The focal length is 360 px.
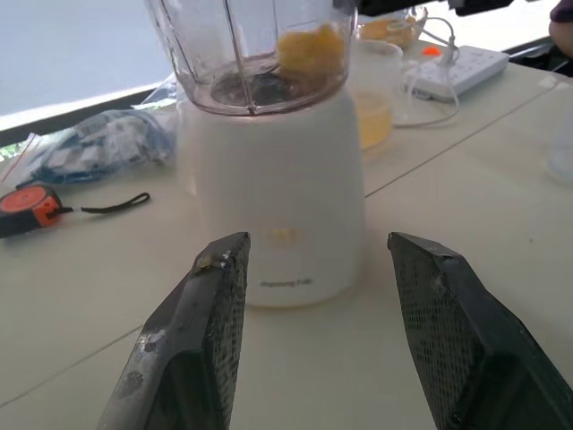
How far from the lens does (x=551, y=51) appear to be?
830 mm

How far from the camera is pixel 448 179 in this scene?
37.7 cm

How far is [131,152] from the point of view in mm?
440

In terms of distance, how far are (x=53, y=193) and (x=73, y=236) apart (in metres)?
0.07

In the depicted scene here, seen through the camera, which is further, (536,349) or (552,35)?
(552,35)

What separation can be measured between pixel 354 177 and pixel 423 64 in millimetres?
420

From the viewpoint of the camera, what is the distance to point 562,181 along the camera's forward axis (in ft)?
1.18

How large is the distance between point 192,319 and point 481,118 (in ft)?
1.69

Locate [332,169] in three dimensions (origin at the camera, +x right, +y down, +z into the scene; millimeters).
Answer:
(30, -27, 211)

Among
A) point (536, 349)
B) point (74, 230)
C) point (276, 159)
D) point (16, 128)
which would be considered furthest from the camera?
point (16, 128)

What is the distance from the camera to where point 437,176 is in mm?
382

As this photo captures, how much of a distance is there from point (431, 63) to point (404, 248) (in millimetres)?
559

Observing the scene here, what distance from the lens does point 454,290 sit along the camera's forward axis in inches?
2.60

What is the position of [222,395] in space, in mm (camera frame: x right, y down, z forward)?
(-12, 35, 67)

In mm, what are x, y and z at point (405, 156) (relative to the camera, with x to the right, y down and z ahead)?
(145, -69, 415)

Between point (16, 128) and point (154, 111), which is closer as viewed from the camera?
point (154, 111)

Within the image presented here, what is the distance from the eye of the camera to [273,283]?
0.25m

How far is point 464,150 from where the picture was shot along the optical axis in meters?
0.41

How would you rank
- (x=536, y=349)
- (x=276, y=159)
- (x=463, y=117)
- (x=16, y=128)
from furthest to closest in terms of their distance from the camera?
(x=16, y=128)
(x=463, y=117)
(x=276, y=159)
(x=536, y=349)

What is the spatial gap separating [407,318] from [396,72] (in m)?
0.37

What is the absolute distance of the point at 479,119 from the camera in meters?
0.47

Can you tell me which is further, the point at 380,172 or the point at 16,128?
the point at 16,128
